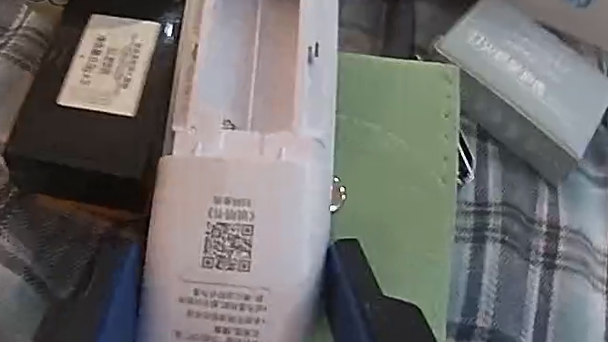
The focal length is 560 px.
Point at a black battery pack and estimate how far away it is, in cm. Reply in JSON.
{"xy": [100, 84], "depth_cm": 13.7}
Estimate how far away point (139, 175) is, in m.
0.123
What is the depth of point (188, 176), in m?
0.114
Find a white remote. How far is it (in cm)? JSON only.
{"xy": [246, 139], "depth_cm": 11.8}
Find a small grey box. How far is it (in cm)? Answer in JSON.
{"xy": [529, 84], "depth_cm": 17.0}
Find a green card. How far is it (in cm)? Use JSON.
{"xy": [396, 175], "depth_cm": 13.5}
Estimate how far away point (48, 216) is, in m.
0.152
